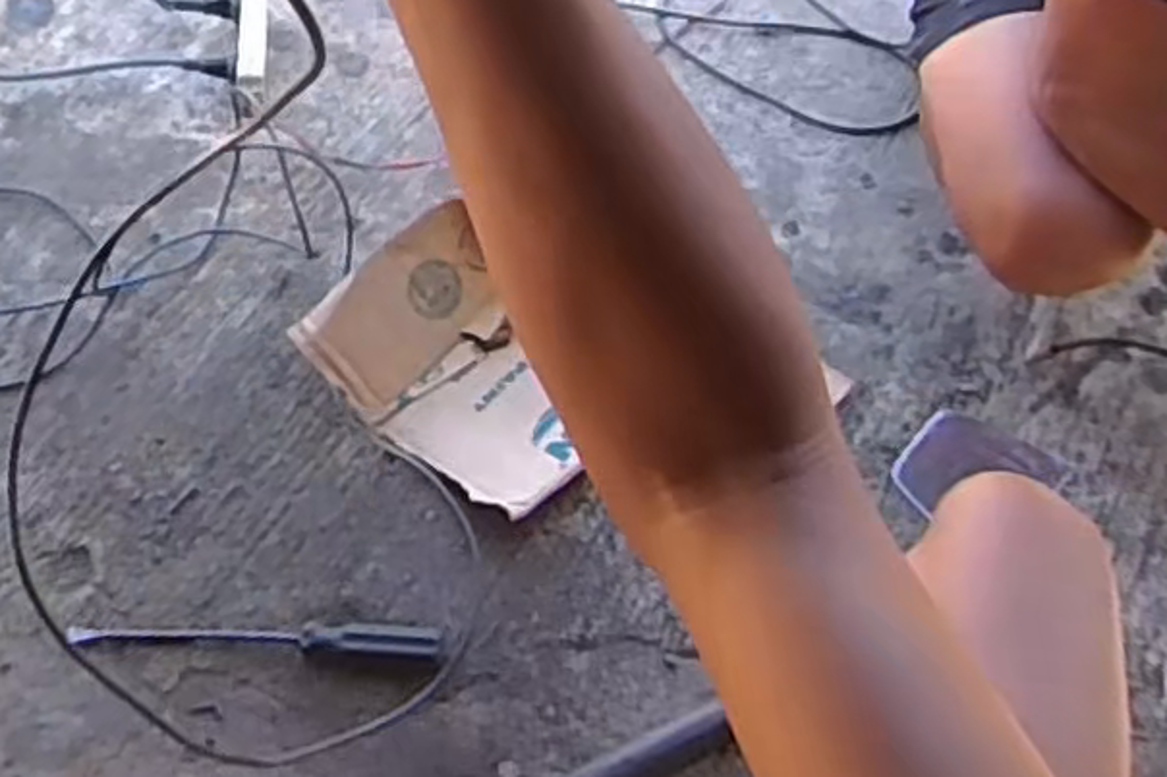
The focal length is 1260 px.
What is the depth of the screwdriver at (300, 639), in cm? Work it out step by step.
Edge pixels: (70, 642), (445, 642)
Physical span across the view ≈ 27.9 cm
Span in the image = 445 - 70 = 375 px
Depth = focal length × physical span / span in the image = 1260 × 27.9 / 375 = 93.7 cm
